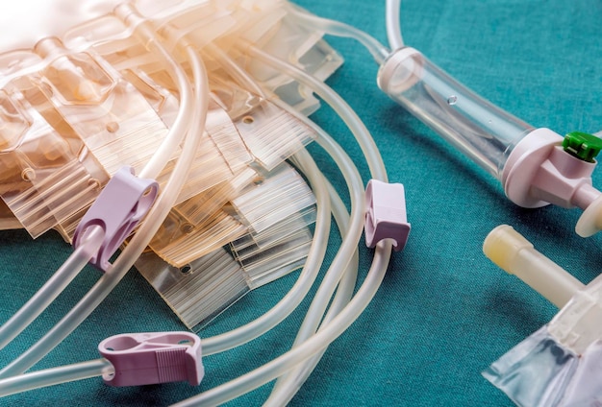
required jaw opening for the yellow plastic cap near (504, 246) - 0.011 m.
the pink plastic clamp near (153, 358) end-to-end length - 0.029 m.
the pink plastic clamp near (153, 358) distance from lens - 0.279 m.
